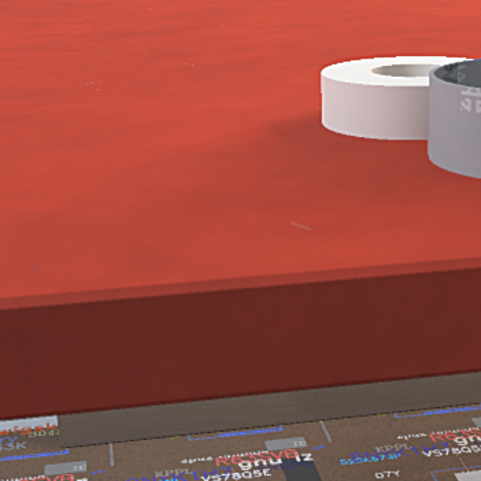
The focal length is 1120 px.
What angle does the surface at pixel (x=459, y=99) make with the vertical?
0°

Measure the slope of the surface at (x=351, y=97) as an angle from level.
90°

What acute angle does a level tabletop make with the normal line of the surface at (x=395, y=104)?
0°

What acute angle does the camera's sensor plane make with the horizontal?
73°

